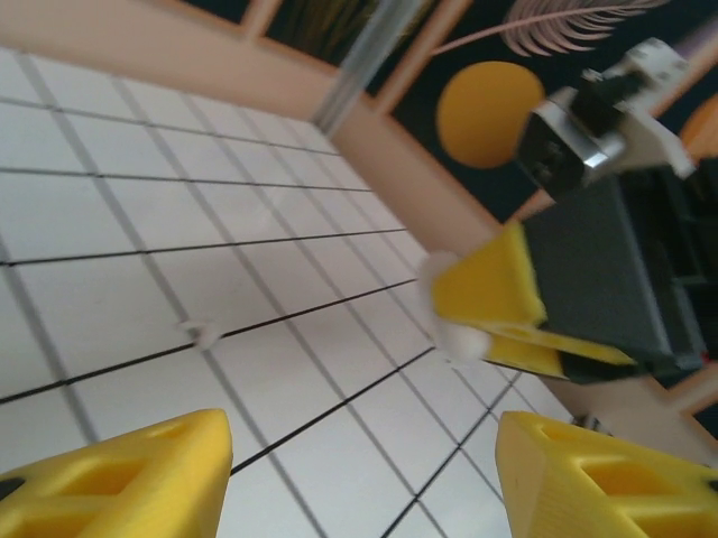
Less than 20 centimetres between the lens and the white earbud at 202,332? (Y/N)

N.

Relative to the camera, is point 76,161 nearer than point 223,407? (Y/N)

N.

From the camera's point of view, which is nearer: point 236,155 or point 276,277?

point 276,277

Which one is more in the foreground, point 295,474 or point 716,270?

point 716,270

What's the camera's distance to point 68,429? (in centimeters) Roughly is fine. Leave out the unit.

26

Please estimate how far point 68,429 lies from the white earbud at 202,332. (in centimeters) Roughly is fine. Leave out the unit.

12

